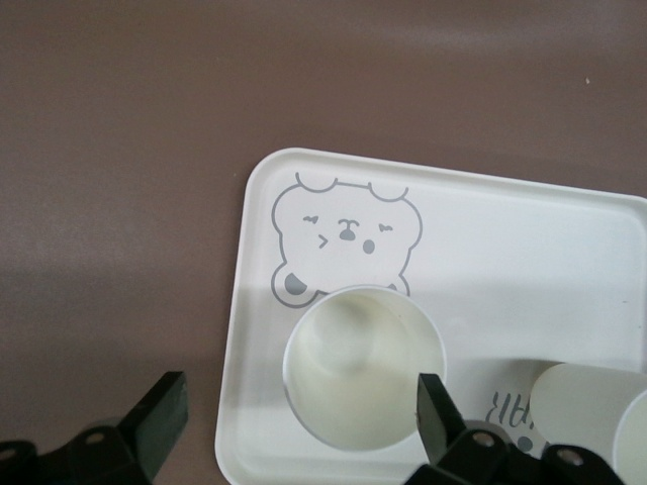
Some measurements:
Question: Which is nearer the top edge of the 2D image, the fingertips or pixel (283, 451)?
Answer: The fingertips

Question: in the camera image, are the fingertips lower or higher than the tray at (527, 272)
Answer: Lower

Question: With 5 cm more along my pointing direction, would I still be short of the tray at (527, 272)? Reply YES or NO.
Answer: YES

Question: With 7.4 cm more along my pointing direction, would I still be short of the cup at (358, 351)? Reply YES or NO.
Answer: YES

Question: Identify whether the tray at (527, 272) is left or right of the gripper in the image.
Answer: Right

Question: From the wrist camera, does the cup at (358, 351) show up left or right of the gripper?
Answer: Right

